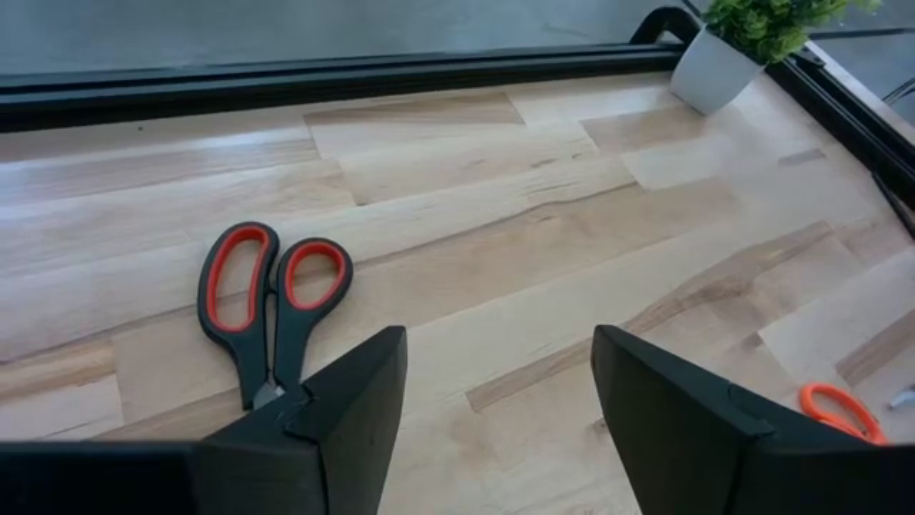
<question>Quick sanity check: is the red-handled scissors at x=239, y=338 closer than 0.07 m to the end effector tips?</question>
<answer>Nope</answer>
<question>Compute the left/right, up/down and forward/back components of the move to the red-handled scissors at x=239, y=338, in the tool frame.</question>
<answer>0.117 m to the left, 0.055 m down, 0.099 m forward</answer>
